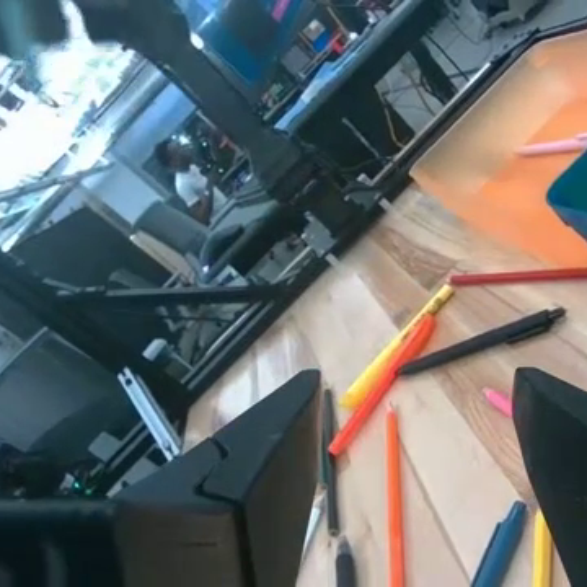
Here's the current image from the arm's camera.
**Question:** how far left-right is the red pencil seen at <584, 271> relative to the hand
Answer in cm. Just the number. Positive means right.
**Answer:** 13.1

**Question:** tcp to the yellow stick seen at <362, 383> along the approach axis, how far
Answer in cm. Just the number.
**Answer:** 29.9

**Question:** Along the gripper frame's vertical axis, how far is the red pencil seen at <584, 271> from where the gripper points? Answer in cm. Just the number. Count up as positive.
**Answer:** -5.1

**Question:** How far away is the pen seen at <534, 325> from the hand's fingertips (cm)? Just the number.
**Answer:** 25.5

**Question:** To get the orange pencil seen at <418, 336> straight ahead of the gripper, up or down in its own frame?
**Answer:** down

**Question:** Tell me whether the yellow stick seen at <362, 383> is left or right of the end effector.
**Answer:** left

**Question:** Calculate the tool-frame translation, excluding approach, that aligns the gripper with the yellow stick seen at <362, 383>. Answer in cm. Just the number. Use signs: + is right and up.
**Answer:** -1.6, -17.1

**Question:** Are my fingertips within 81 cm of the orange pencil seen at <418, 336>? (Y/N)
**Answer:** Y

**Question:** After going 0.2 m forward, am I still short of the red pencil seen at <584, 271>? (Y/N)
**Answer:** Y

